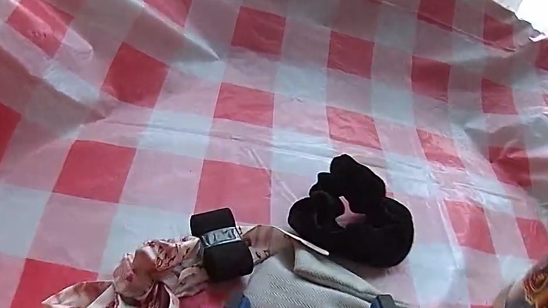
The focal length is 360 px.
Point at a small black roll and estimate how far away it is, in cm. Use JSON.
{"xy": [222, 242], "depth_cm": 21.8}
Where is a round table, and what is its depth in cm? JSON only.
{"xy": [255, 37], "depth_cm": 37.3}
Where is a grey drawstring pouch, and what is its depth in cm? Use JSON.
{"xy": [314, 306], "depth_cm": 20.1}
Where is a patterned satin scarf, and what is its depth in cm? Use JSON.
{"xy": [127, 306], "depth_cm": 17.5}
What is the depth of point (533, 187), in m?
0.404
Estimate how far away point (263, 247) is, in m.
0.245
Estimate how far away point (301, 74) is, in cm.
38.3
